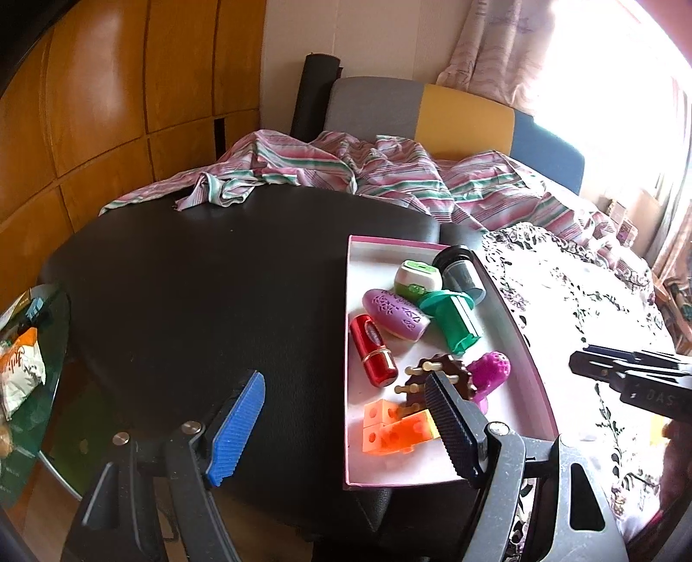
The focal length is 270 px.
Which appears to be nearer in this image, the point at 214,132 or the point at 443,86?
the point at 443,86

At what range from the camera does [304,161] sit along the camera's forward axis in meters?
0.639

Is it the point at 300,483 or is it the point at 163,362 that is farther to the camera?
the point at 163,362

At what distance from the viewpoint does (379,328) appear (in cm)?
27.0

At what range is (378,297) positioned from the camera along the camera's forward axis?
10.59 inches

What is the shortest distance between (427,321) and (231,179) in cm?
55.9

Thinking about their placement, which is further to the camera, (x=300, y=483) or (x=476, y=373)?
(x=476, y=373)

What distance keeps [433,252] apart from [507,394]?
22.2 centimetres

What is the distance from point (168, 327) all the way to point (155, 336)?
0.019 m

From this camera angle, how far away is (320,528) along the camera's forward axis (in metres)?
0.141

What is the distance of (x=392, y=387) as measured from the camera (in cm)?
22.5

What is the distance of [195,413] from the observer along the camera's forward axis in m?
0.195

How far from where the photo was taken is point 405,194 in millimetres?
608

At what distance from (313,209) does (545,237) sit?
1.826 feet

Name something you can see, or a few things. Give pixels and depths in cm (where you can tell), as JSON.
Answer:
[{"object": "dark table", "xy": [208, 277], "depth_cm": 32.7}, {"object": "red tube", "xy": [374, 350], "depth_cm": 22.5}, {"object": "lace cloth", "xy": [584, 294]}, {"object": "magenta ball", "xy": [491, 370], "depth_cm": 18.6}, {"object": "purple pod", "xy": [396, 311], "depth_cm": 25.6}, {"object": "pink-rimmed tray", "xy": [348, 346]}]

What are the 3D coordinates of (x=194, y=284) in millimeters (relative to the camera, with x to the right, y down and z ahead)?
(-199, -23, 315)

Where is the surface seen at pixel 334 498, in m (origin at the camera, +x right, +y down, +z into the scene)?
(-0.007, 0.147, 0.160)

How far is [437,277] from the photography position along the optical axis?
26.8 cm
